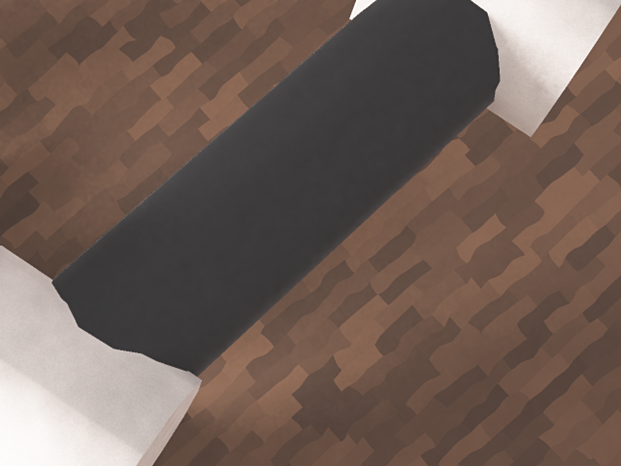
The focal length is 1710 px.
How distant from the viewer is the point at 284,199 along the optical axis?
0.833m

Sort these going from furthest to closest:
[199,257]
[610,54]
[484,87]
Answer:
[610,54] → [484,87] → [199,257]

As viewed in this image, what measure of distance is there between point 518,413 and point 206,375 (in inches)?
8.36

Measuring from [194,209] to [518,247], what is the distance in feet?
1.308

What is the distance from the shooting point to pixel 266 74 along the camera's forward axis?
1.183 metres

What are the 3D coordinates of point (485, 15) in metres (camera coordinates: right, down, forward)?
(0.090, -0.112, 0.883)

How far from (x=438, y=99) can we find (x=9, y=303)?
0.794 feet

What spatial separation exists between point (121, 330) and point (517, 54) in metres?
0.254

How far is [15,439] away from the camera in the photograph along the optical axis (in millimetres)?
768

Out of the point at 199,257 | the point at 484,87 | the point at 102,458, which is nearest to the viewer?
the point at 102,458

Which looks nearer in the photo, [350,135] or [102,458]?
[102,458]

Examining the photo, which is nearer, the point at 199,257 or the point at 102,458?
the point at 102,458

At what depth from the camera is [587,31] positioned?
2.878 feet

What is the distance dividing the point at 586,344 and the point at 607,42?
210mm

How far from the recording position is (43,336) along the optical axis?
0.782m

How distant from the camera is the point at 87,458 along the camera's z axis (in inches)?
30.17

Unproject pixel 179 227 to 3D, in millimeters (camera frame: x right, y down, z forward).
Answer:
(-62, -3, 820)

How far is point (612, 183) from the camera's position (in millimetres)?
1178

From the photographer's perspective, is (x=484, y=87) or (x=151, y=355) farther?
(x=484, y=87)

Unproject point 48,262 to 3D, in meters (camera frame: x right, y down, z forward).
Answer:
(-0.178, 0.020, 1.164)

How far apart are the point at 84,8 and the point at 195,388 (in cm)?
44.6

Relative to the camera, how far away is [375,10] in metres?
0.890

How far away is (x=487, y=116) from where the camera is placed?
1.182 metres
